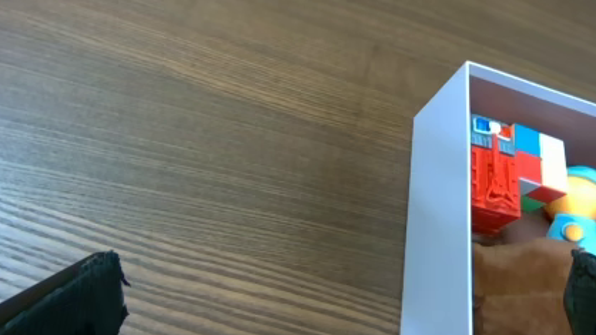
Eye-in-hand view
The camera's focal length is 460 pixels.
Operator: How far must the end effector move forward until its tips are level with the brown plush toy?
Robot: About 16.3 cm along the axis.
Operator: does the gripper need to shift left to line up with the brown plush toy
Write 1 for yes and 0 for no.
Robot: 0
